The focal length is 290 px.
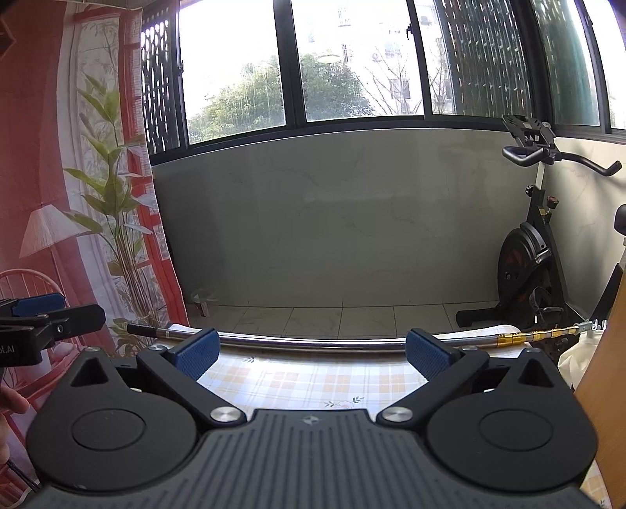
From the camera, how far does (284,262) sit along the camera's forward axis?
1.675 metres

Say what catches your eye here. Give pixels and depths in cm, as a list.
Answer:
- checked tablecloth (313, 381): 53.7 cm

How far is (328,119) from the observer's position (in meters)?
1.485

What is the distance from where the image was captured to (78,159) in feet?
2.245

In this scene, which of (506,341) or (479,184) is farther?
(479,184)

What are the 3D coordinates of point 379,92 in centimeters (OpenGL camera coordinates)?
(37.0, 89.9, -137.0)

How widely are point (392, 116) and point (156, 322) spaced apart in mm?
1509

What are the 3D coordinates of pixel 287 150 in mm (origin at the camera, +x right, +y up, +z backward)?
(-119, 558, -1435)

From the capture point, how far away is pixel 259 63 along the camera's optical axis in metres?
1.419

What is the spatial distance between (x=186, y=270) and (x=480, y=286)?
1.836m

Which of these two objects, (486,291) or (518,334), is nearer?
(518,334)

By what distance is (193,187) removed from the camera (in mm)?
1611

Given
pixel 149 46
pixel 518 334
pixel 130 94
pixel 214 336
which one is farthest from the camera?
pixel 149 46

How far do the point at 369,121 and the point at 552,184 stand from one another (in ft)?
3.273

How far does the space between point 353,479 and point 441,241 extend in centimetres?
157.4

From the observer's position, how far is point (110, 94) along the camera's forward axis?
29.27 inches

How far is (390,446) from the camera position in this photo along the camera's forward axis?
1.75 inches

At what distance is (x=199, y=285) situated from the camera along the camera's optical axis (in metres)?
1.840
